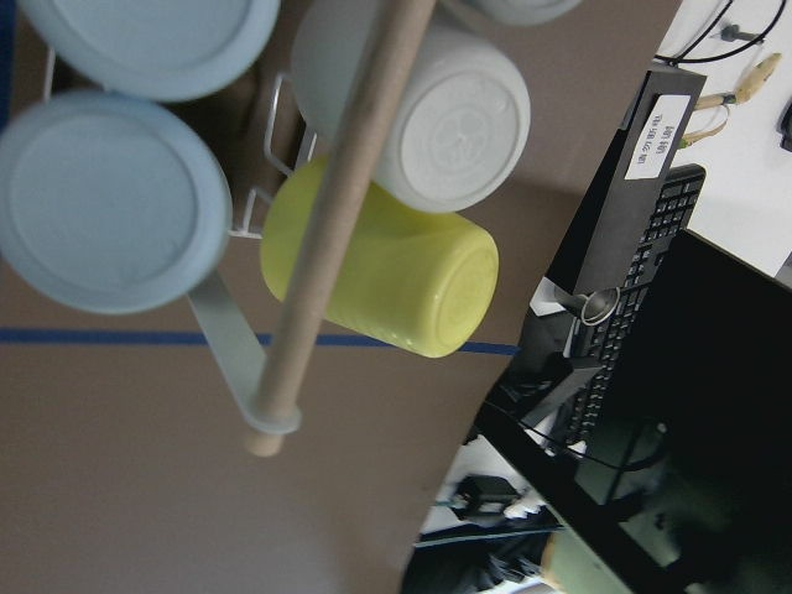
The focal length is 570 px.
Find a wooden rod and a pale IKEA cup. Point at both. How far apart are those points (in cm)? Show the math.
Wooden rod: pixel (397, 31), depth ≈ 14.2 cm
Pale IKEA cup: pixel (454, 142), depth ≈ 18.7 cm
Offset in the image plane ≈ 2.4 cm
Depth offset = 18.7 - 14.2 = 4.5 cm
Distance = sqrt(offset in the image plane^2 + depth offset^2) = sqrt(2.4^2 + 4.5^2) = 5.1 cm
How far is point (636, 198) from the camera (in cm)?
57.3
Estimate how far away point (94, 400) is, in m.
0.355
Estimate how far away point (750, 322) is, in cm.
46.3
